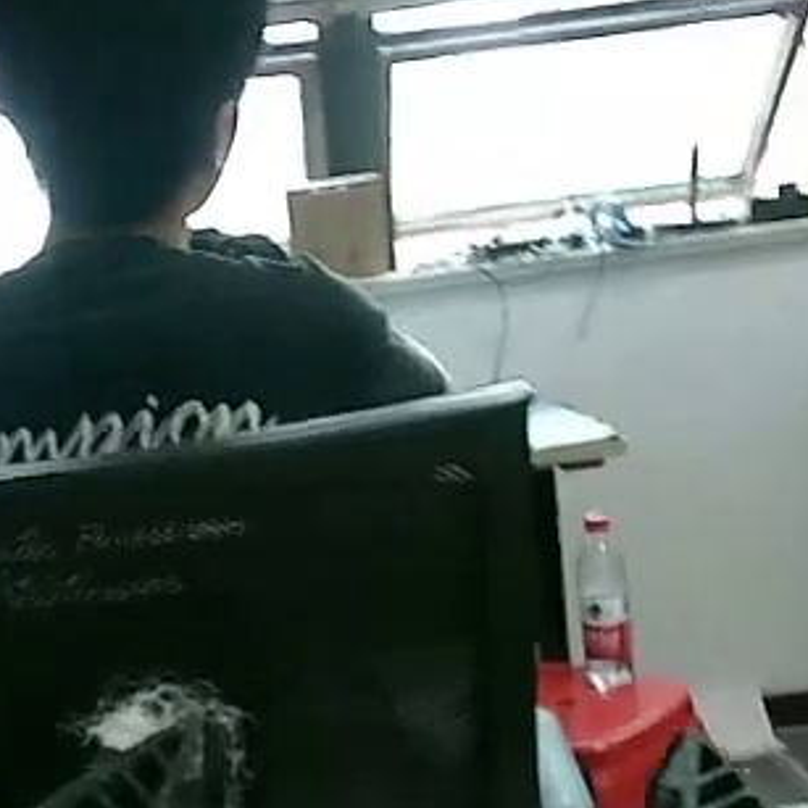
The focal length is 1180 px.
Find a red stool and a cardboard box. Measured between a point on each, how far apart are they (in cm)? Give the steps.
Red stool: at (632, 730), depth ≈ 146.1 cm
Cardboard box: at (340, 217), depth ≈ 199.5 cm
Difference in the image plane ≈ 86.2 cm
Depth difference = 199.5 - 146.1 = 53.4 cm
Straight-line distance = √(difference in the image plane² + depth difference²) = √(86.2² + 53.4²) = 101.4 cm
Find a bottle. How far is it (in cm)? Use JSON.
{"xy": [604, 585], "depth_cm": 154.1}
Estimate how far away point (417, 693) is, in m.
0.701
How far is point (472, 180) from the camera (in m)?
2.111
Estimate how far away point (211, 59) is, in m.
0.837
